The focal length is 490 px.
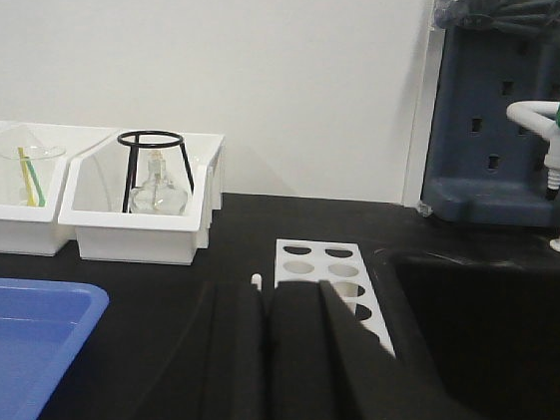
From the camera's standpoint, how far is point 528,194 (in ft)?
2.404

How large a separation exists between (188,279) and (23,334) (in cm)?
16.6

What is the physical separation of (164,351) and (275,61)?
0.482 m

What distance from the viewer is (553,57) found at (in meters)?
0.701

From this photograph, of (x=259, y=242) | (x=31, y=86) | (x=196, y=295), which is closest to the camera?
(x=196, y=295)

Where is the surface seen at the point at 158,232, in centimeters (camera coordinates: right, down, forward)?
(-13.4, 2.5, 54.2)

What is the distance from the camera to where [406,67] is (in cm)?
74.2

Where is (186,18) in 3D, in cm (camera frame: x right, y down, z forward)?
(-14.1, -28.8, 72.5)

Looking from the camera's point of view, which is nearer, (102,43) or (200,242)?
(200,242)

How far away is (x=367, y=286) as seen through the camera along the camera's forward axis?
36.0 cm

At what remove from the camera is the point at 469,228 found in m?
0.718

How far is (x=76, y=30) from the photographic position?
73.6 cm

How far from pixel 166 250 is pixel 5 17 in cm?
48.0

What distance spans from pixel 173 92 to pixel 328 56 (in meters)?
0.248

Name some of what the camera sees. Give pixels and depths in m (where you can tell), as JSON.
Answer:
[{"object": "white rack", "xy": [334, 280]}, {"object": "black sink", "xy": [486, 332], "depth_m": 0.622}]

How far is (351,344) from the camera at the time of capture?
0.088m

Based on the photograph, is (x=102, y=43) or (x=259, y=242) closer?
(x=259, y=242)

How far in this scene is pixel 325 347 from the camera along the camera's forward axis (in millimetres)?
91
